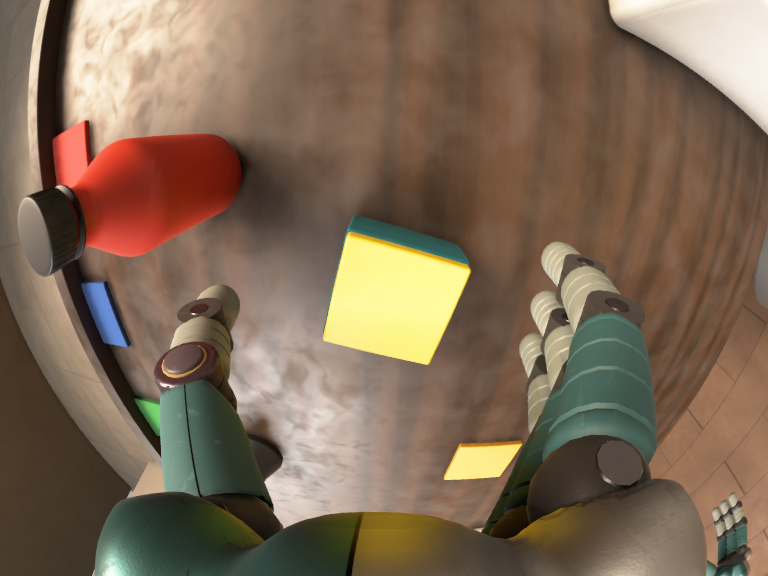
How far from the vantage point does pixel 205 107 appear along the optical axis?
18.4cm

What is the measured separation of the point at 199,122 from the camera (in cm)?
18.9

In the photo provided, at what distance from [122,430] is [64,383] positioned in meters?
0.800

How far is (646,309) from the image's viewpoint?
0.858 feet

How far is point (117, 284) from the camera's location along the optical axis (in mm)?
254

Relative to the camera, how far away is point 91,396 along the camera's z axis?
169.8cm

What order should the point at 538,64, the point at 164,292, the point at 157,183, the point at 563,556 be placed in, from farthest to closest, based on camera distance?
the point at 164,292
the point at 538,64
the point at 157,183
the point at 563,556

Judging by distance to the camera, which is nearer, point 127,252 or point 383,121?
point 127,252

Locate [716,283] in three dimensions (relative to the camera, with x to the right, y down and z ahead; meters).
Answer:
(0.461, -0.006, 0.244)

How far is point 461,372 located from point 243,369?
9.00 inches

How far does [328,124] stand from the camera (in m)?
0.196

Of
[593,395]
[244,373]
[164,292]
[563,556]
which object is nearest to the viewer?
[563,556]

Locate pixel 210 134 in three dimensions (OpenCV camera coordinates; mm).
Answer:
(-130, -115, 185)

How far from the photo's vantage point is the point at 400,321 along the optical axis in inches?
8.19

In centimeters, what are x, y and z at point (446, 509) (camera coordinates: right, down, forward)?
(11.4, 40.5, 45.2)

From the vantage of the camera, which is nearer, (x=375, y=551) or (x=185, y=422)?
(x=375, y=551)

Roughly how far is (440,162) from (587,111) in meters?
0.136

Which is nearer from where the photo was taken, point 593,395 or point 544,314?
point 593,395

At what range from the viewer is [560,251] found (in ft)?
0.549

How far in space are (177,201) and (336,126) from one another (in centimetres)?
12.0

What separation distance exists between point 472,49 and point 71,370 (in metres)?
3.208

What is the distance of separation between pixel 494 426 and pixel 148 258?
0.431m

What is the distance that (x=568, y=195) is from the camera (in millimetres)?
213
